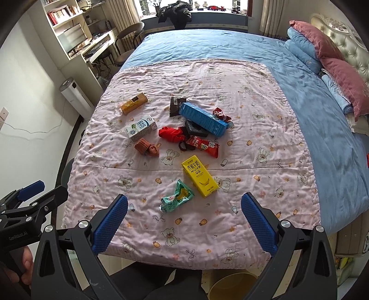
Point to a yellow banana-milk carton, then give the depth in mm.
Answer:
(199, 175), 394 mm

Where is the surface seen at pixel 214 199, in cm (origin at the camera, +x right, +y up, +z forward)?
(9.0, -13.0, 39.6)

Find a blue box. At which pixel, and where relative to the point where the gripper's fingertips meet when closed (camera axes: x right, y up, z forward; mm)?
[203,118], offset (66, 158, 334)

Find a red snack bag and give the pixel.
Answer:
[203,145]

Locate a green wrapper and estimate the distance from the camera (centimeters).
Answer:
[177,197], 39.0 centimeters

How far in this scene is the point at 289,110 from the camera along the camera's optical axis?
49.9cm

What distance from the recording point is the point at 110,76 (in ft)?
5.620

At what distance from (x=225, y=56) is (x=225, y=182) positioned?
0.832 meters

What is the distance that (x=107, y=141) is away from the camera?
528mm

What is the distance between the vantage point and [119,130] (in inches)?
21.56

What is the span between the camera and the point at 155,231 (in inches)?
14.69

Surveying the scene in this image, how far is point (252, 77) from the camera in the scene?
2.012 feet

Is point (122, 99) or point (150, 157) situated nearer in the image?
point (150, 157)

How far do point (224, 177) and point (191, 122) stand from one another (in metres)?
0.222

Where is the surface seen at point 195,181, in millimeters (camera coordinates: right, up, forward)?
(32, -74, 391)

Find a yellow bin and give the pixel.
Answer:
[232,285]

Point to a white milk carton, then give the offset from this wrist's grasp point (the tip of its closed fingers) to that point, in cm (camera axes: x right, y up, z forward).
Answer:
[141, 127], offset (-15.5, 13.5, 36.1)

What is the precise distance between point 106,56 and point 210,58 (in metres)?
1.626

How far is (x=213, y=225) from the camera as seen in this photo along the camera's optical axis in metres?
0.366

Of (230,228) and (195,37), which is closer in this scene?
(230,228)

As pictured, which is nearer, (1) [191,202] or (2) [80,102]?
(1) [191,202]

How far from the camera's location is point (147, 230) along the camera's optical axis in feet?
1.238

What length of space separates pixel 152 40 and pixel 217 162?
4.436 feet
